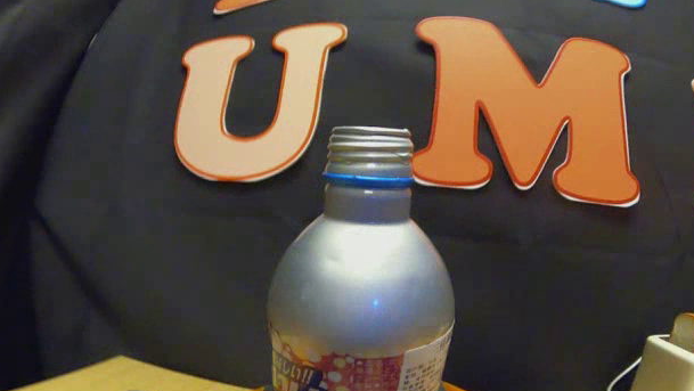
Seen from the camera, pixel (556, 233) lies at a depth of 46.3 cm.
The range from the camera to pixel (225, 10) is 67.1 cm.
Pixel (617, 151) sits 46.2 cm from the camera.
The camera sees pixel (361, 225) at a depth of 10.2 cm.
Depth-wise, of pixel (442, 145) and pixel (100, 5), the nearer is pixel (442, 145).
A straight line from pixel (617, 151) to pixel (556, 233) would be 19.4 cm long.
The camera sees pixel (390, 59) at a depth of 53.9 cm.
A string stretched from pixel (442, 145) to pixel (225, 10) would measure 57.9 cm.
